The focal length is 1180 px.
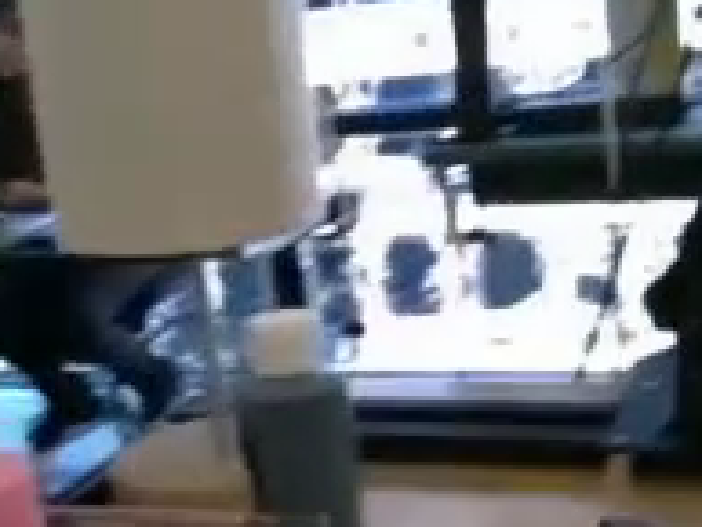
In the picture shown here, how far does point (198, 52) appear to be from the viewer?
0.621m

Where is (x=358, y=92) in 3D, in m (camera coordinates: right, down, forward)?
(0.020, -0.496, 3.518)

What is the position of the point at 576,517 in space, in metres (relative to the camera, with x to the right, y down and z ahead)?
(0.125, 0.141, 0.644)

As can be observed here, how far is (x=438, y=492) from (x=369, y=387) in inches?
6.61

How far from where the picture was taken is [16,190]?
113.52 inches

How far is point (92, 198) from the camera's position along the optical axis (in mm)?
647

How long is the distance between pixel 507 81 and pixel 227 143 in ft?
2.336

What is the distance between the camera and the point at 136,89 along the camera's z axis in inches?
24.60

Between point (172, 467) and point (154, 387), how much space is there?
231.4cm

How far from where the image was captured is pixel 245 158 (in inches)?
25.10

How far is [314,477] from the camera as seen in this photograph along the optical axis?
1.525 ft

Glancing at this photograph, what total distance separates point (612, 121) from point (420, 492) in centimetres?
55.6

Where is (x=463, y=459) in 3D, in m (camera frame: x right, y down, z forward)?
(0.072, 0.126, 0.747)

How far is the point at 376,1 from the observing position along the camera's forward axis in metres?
3.447

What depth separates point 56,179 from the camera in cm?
66.4

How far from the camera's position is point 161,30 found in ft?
2.024
